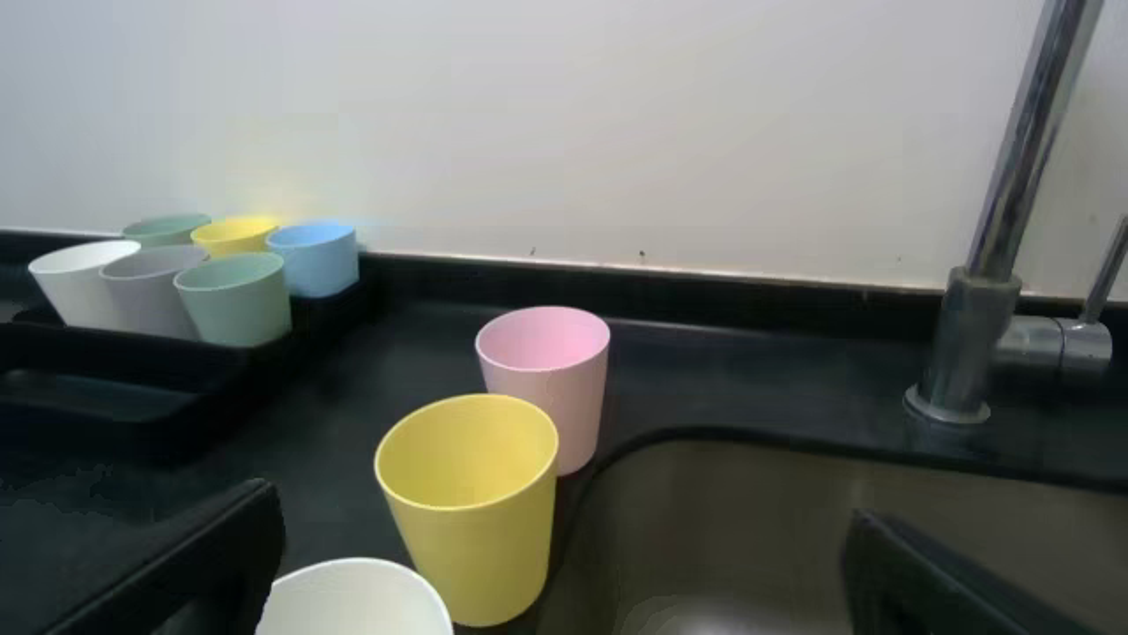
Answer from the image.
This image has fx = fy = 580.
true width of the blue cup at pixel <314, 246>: 6.3 cm
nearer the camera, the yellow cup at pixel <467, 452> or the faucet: The yellow cup
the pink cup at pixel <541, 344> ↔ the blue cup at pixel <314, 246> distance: 25.1 cm
